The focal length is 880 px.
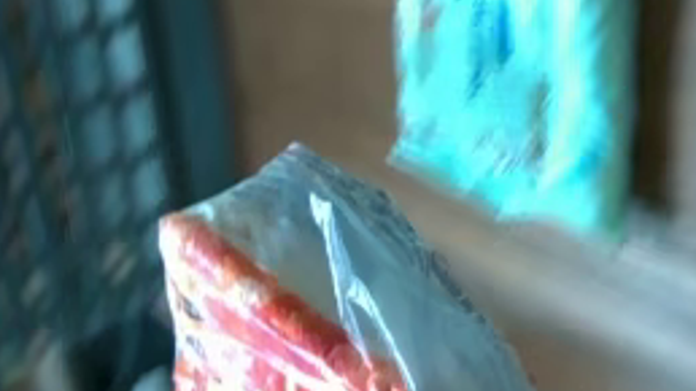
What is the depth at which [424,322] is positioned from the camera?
90mm

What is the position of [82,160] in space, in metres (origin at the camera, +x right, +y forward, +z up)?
(-0.131, 0.466, 0.019)

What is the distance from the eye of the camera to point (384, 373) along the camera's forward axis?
0.305ft

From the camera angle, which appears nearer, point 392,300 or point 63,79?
point 392,300

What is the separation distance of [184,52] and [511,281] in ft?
0.804

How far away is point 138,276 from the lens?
1.651 ft

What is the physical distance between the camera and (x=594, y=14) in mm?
217

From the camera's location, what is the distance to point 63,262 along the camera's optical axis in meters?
0.475

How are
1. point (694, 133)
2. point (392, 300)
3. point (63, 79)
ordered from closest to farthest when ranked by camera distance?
point (392, 300)
point (694, 133)
point (63, 79)

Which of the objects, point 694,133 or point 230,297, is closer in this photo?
point 230,297

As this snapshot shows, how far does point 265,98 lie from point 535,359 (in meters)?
0.205

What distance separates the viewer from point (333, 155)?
16.21 inches

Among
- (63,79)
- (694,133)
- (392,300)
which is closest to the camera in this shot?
(392,300)

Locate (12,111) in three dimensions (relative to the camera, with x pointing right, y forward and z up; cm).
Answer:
(-15.5, 43.9, 4.0)

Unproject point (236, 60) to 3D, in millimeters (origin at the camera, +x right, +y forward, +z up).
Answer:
(-57, 473, 72)

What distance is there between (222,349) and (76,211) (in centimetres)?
37.4

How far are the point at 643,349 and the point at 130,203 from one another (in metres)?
0.303

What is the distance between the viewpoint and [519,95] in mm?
244

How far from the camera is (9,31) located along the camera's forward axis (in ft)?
1.399

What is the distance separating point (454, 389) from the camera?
0.272 ft

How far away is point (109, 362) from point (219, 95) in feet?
5.355

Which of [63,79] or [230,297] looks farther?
[63,79]
